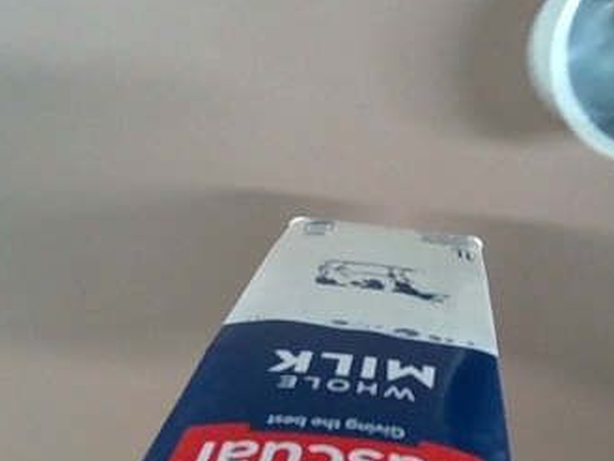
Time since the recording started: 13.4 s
(1) Looking at this photo, is the point at 471,368 or the point at 577,355 farther from where the picture was taken? Reply in plain English.
Solution: The point at 577,355 is further.
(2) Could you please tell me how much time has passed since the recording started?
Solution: 13.4 s
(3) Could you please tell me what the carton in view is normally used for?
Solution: Holding and pouring milk.
(4) Can you tell how far the point at 607,148 is from the camera? I need it in inches. Reply in plain English.
Solution: 11.0in or so.
(5) Is the Pascal whole milk carton at 333,443 in excess of 2.9in from the lens? True or false?
Solution: true
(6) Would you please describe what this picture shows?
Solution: A white, blue and red whole milk carton appears upside down against a plain beige-brown surface, with part of a round, white-rimmed object in the top right corner.
(7) How much further from the lens than the point at 402,422 is the point at 353,25? I need it in inches. Reply in plain English.
Solution: Looks like 9.4in.
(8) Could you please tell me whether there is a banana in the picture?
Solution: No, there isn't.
